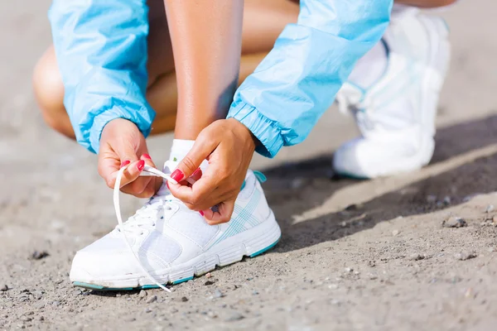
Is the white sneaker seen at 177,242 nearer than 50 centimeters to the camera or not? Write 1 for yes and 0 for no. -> 0
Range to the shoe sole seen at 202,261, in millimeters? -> Looks like 1044 millimeters.
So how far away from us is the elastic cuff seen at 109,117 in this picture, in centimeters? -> Close to 110.4 centimeters.
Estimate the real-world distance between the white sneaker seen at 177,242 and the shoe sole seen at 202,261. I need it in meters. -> I'd say 0.040 meters.
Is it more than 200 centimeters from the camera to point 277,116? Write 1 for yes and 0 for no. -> 0
